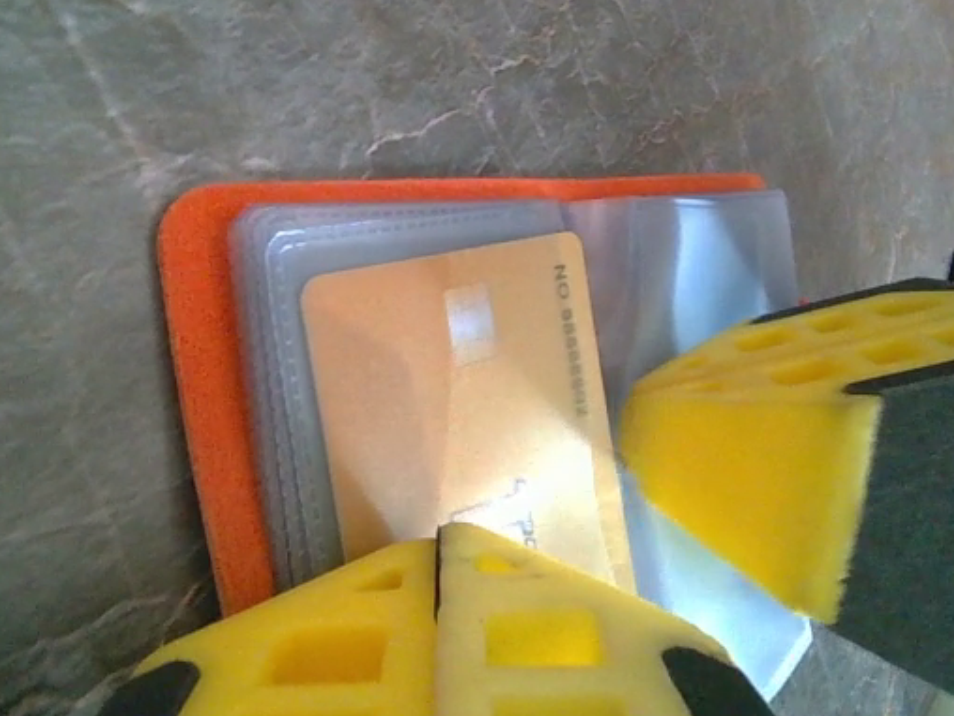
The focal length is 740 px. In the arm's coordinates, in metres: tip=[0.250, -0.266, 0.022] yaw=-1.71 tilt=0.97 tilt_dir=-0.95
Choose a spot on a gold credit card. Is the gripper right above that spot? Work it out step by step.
Gold credit card: at (438, 406)
Spot straight below the gripper: (378, 554)
Error right in the image: about 0.001 m
Error up in the image: about 0.020 m
Image right, in the arm's axes = (cos(yaw), sin(yaw)) = (cos(-1.71), sin(-1.71)) = (-0.139, -0.990)
Image up, in the arm's axes = (-sin(yaw), cos(yaw)) = (0.990, -0.139)
Move = error right * image right + error up * image up = 0.001 * (-0.139, -0.990) + 0.020 * (0.990, -0.139) = (0.020, -0.004) m
Goal = tip + move = (0.250, -0.266) + (0.020, -0.004) = (0.270, -0.270) m
Distance to move = sqrt(0.020^2 + (-0.004)^2) = 0.02040 m
Lined up (within 0.02 m)? 0.02040 >= 0.02, so no
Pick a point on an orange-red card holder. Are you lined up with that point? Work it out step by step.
Orange-red card holder: at (196, 386)
Spot straight below the gripper: (378, 554)
Error right in the image: about -0.029 m
Error up in the image: about 0.022 m
Image right, in the arm's axes = (cos(yaw), sin(yaw)) = (cos(-1.71), sin(-1.71)) = (-0.139, -0.990)
Image up, in the arm's axes = (-sin(yaw), cos(yaw)) = (0.990, -0.139)
Move = error right * image right + error up * image up = -0.029 * (-0.139, -0.990) + 0.022 * (0.990, -0.139) = (0.026, 0.026) m
Goal = tip + move = (0.250, -0.266) + (0.026, 0.026) = (0.276, -0.240) m
Distance to move = sqrt(0.026^2 + 0.026^2) = 0.037 m
Lined up (within 0.02 m)? 0.037 >= 0.02, so no
